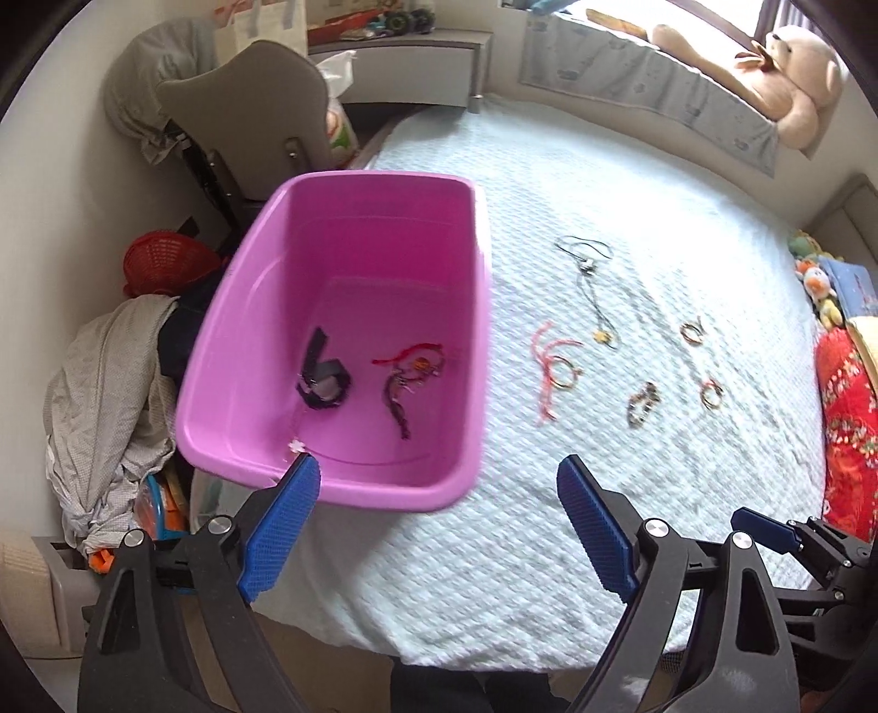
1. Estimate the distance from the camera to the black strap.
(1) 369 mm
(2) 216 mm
1
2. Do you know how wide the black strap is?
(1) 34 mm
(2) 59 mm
2
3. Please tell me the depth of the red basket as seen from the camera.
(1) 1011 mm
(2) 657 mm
2
